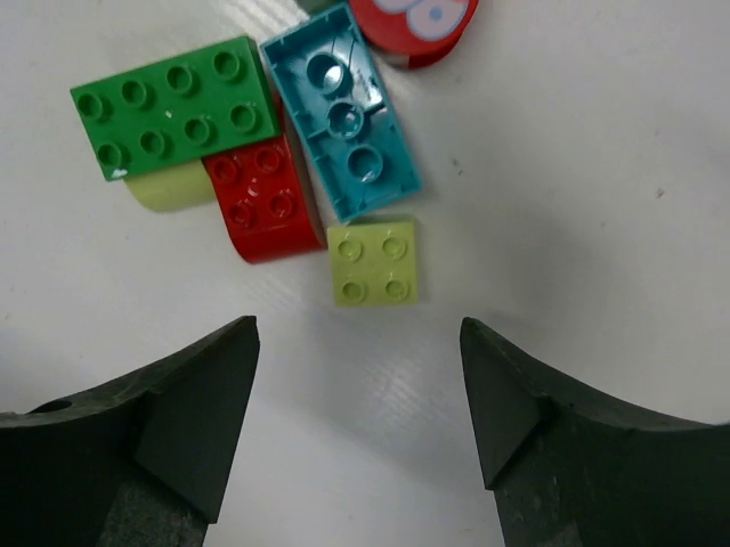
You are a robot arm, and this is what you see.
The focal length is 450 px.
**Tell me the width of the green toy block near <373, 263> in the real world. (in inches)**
1.2 inches

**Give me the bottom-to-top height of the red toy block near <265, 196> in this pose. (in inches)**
0.9 inches

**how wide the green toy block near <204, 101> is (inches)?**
1.2 inches

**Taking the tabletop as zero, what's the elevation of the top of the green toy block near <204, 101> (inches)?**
1.3 inches

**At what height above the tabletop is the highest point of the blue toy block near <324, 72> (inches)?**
0.9 inches

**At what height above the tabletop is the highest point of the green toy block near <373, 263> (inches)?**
0.8 inches

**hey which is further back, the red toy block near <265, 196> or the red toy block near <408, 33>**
the red toy block near <265, 196>

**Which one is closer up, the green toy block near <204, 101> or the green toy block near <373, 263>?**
the green toy block near <204, 101>

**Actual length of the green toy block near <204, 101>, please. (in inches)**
2.5 inches

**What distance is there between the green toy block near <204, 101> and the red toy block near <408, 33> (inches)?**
2.6 inches

